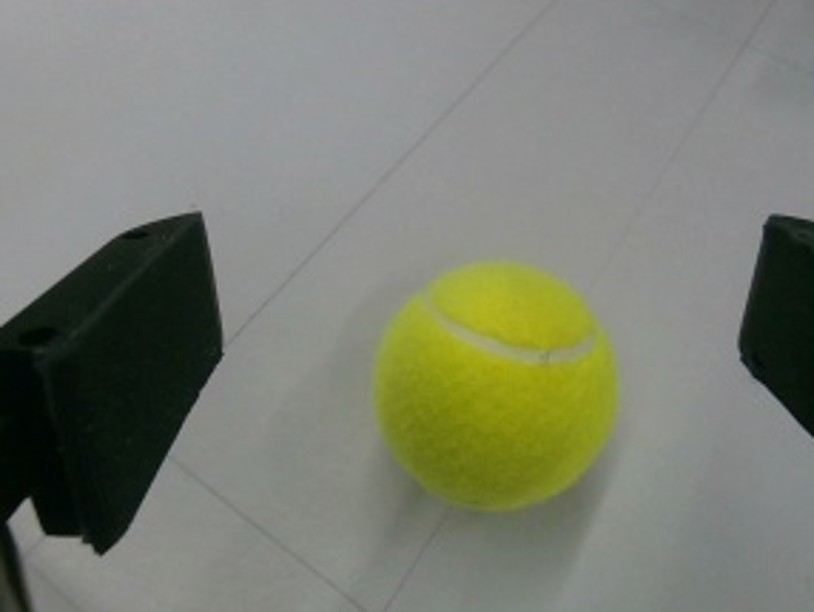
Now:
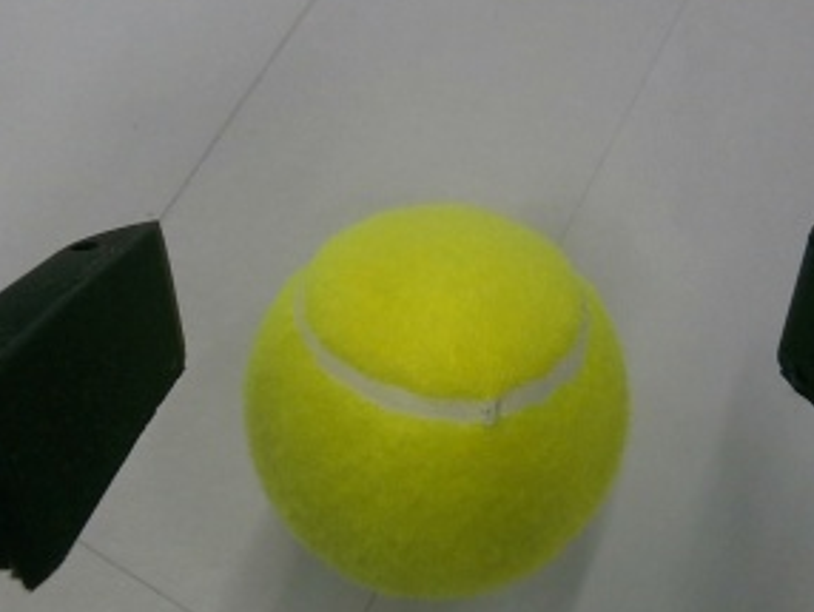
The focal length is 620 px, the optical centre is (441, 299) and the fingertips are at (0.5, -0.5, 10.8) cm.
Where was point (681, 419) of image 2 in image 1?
[659, 421]
